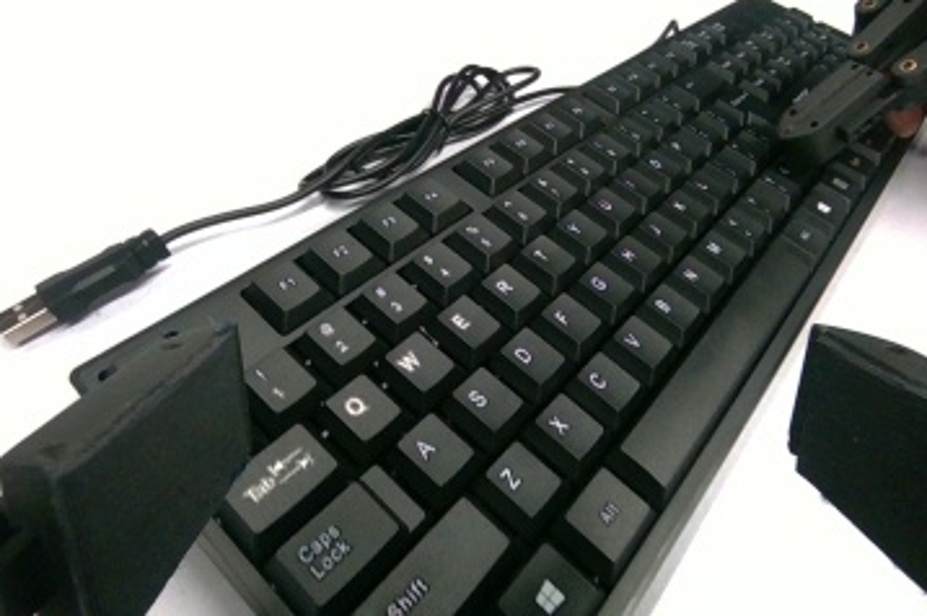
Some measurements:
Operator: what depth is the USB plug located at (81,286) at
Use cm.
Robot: Depth: 15.5 centimetres.
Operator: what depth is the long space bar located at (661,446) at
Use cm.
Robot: Depth: 14.2 centimetres.
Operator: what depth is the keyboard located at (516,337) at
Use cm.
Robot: Depth: 15.4 centimetres.
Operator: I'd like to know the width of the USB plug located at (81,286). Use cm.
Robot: Approximately 1.2 centimetres.
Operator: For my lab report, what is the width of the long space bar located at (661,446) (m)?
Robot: About 0.016 metres, judging by the image.
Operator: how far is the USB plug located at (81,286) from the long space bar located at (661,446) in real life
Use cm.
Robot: 16.2 centimetres
